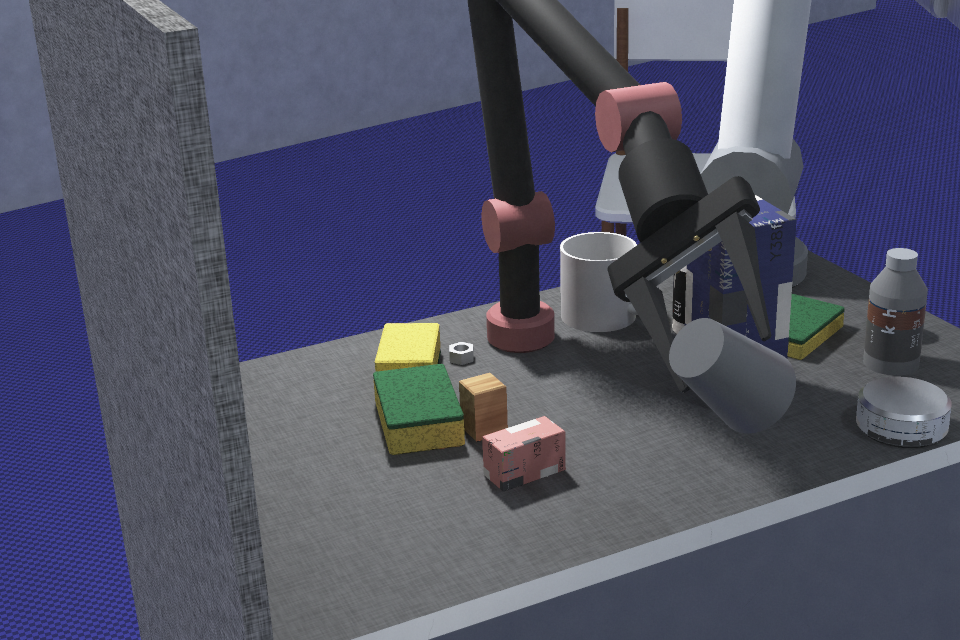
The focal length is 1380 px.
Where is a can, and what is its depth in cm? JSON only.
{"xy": [903, 412], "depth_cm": 127.5}
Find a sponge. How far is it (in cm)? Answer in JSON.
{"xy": [418, 409], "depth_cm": 131.5}
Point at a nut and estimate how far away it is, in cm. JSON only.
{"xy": [461, 353], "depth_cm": 146.5}
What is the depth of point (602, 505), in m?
1.215
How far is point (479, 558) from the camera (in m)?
1.149
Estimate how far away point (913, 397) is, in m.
1.300
